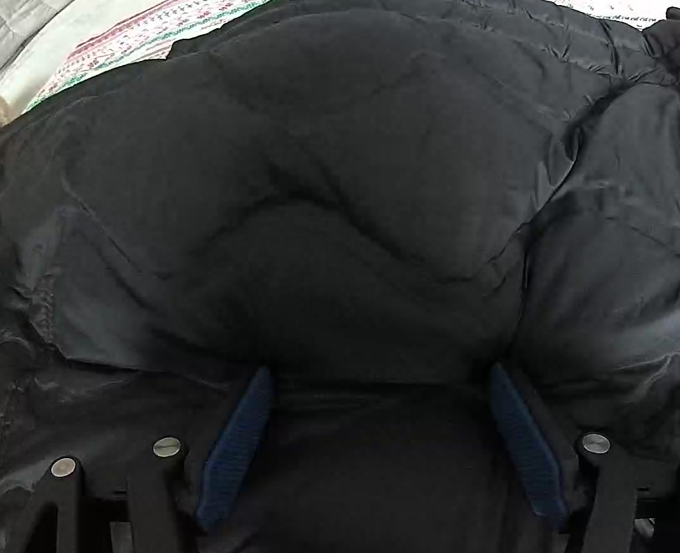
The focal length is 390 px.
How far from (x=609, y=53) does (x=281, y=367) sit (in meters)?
0.205

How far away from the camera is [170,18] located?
41.0 centimetres

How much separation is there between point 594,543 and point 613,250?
92 millimetres

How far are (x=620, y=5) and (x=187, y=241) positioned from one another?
0.348m

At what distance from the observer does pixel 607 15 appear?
0.208 meters

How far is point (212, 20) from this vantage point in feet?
1.171

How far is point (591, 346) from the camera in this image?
0.330ft

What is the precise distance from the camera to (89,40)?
1.596 ft

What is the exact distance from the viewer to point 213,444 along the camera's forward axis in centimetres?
8.3

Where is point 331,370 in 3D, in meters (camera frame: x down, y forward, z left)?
(0.029, 0.118, 0.003)

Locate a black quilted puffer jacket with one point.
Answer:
[380,175]

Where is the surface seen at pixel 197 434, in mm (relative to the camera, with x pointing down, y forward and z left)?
(38, 86, 35)

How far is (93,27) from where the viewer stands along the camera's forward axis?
0.520 meters

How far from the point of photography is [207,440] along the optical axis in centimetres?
8.4

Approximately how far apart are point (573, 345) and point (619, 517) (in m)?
0.063
